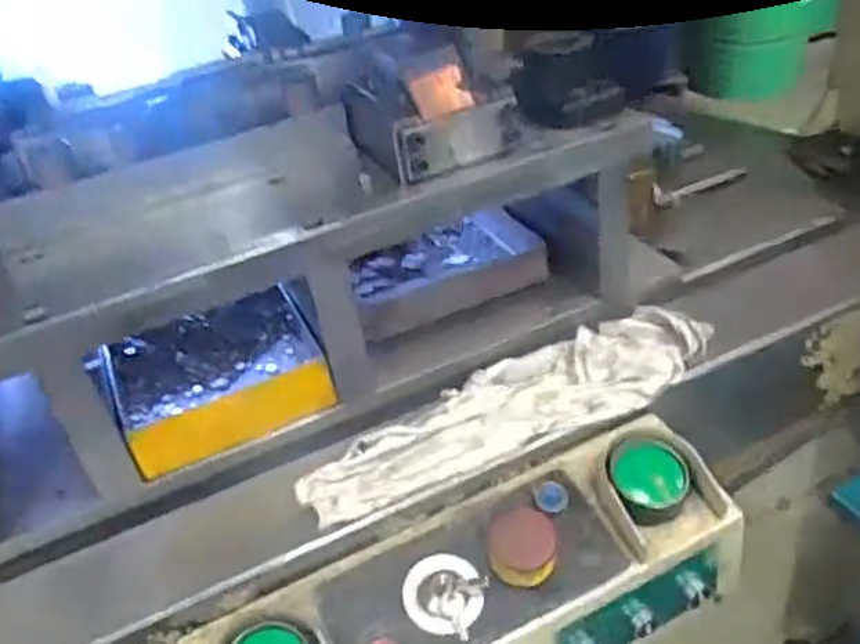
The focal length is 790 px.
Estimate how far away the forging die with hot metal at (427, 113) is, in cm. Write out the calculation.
Opposite edges: (341, 101), (513, 101)
Actual size ≈ 17.2 cm
Size in the image = 513 - 341 = 172 px
Distance from the camera = focal length * actual size / size in the image = 790 * 17.2 / 172 = 79.0 cm
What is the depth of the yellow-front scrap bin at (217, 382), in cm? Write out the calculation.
Opposite edges: (117, 419), (318, 343)
Actual size ≈ 23.6 cm
Size in the image = sqrt((318 - 117)^2 + (419 - 343)^2) = 215 px
Distance from the camera = focal length * actual size / size in the image = 790 * 23.6 / 215 = 86.7 cm
